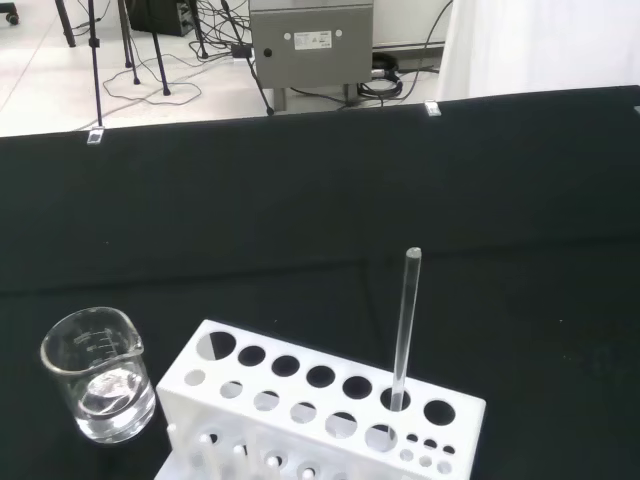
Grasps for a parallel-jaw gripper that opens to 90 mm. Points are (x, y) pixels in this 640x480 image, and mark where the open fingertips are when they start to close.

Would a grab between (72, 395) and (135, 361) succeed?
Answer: No

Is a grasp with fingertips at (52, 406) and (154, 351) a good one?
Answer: Yes

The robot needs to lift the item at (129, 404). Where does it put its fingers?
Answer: [[38, 387], [151, 338]]

